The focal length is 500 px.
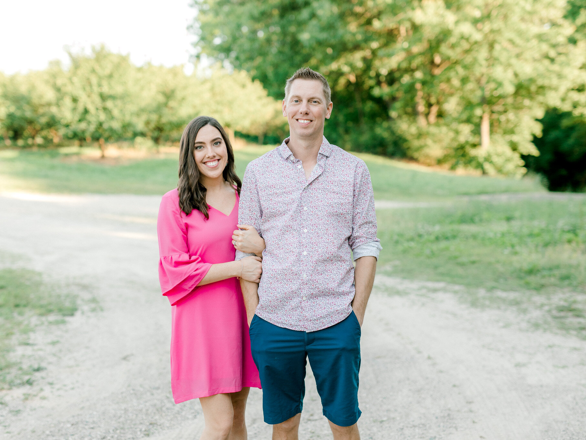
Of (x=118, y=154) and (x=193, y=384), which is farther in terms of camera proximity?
(x=118, y=154)

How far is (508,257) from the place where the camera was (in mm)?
8963

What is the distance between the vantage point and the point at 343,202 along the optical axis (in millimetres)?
2351

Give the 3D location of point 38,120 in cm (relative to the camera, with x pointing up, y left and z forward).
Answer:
(695, 1774, 3454)

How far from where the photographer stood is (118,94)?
95.0ft

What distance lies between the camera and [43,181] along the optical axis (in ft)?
66.0

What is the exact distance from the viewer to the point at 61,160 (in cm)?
3047

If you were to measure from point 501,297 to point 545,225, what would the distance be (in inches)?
215

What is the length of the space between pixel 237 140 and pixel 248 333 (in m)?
43.3

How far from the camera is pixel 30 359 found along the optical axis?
4.69m

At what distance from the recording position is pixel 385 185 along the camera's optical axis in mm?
24088

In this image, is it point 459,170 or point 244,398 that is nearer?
point 244,398

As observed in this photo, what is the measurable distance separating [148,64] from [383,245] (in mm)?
29257

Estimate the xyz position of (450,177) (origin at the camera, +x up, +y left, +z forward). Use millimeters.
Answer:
(2221, -8169, 26352)

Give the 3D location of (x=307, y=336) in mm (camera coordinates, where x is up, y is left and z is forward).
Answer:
(-532, -64, 2307)

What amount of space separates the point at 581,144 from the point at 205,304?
2683cm

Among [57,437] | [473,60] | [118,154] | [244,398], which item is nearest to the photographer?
[244,398]

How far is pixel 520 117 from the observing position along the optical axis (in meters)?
29.1

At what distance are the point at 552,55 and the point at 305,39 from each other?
12657 millimetres

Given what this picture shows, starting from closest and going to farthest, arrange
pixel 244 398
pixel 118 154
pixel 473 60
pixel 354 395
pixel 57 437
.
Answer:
pixel 354 395 → pixel 244 398 → pixel 57 437 → pixel 473 60 → pixel 118 154

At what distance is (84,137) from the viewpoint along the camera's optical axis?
103ft

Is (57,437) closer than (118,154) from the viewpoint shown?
Yes

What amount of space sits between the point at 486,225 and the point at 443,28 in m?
15.7
